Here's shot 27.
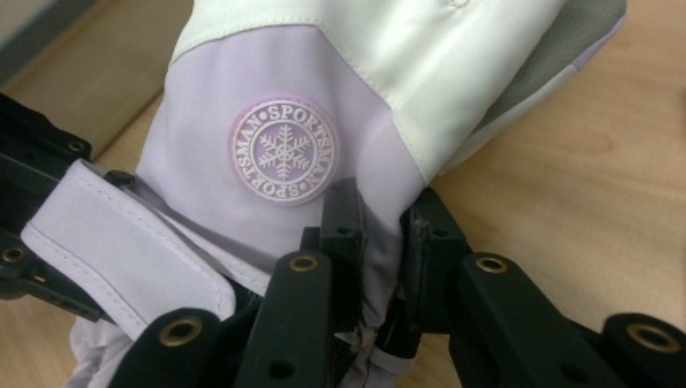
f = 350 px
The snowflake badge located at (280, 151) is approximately 0.027 meters in width.
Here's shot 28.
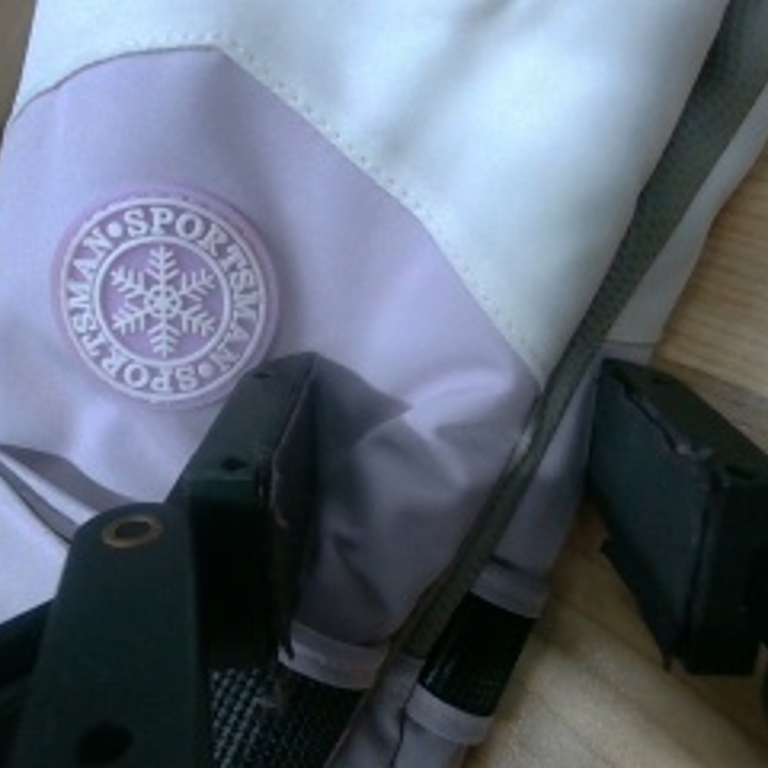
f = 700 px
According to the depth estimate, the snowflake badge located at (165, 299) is 0.102 meters from the camera.
